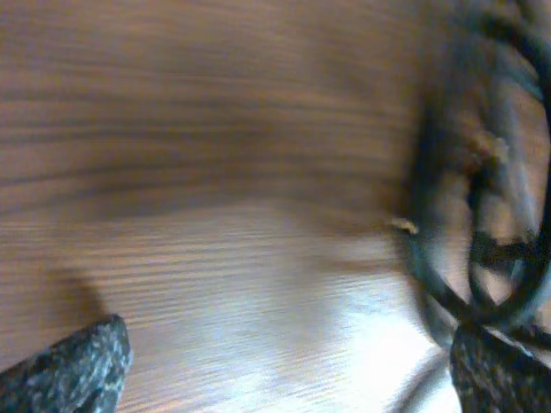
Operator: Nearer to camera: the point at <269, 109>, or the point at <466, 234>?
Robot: the point at <269, 109>
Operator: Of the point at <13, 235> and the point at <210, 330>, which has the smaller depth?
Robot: the point at <13, 235>
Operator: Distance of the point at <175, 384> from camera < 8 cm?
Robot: no
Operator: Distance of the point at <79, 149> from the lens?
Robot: 9.9 cm
